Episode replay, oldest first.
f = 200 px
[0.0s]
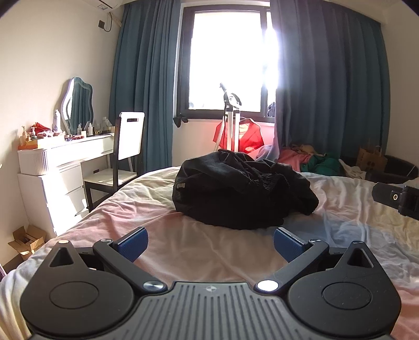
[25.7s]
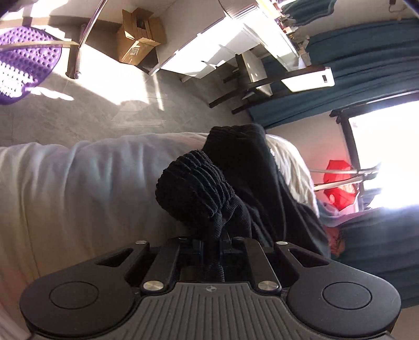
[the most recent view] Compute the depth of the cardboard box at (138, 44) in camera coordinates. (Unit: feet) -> 2.5 feet
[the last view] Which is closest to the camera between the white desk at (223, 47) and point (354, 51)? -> the white desk at (223, 47)
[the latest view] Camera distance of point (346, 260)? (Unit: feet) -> 5.2 feet
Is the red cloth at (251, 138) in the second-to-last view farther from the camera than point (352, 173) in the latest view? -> yes
